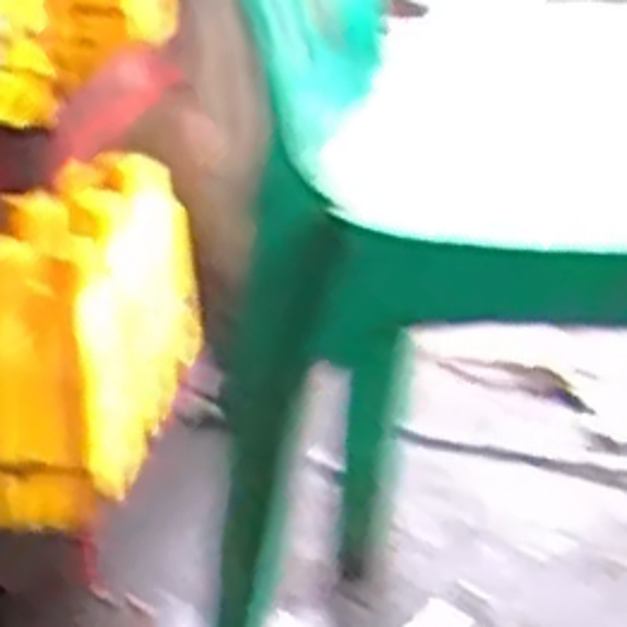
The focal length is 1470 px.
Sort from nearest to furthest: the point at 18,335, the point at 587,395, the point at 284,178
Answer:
the point at 284,178
the point at 18,335
the point at 587,395

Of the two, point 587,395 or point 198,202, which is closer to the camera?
point 198,202

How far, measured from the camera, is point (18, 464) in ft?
3.614

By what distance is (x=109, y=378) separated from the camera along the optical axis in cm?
116.0

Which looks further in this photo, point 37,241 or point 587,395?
point 587,395

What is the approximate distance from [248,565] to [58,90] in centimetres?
44.9

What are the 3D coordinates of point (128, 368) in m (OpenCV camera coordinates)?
(-0.152, 0.046, 1.218)

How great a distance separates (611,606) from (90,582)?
1.428 ft

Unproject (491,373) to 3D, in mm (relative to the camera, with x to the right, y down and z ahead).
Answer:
(192, 65, 1584)

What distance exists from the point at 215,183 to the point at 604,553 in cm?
48.5

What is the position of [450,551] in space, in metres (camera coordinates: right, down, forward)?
(0.122, 0.211, 1.303)

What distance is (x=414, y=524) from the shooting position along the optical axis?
52.59 inches

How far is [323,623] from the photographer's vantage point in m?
1.194

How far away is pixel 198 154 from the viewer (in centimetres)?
137.4

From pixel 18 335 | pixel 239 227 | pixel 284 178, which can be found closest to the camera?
pixel 284 178

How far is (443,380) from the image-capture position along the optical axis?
1602mm

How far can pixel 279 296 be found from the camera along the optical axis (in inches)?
30.98

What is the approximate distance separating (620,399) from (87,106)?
0.620m

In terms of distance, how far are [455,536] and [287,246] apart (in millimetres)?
613

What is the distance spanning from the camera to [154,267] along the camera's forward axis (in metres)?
1.351

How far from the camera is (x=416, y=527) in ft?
4.375

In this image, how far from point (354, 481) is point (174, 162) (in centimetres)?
37.9

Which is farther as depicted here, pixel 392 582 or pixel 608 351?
pixel 608 351
